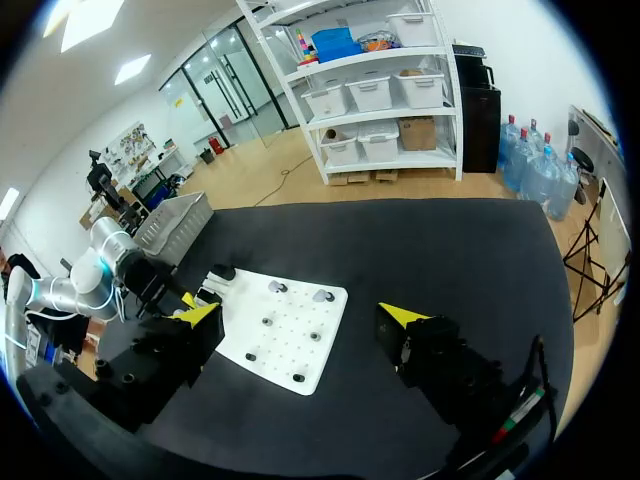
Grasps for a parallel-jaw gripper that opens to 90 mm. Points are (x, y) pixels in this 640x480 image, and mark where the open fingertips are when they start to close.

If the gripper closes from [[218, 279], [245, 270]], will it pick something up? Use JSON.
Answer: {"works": false, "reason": "finger_hits_object"}

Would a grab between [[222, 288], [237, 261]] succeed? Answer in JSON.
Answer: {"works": true}

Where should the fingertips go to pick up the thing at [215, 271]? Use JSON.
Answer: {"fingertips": [[218, 288], [230, 260]]}

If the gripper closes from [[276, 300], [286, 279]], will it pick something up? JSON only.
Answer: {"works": true}

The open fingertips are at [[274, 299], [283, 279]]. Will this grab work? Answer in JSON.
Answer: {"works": true}

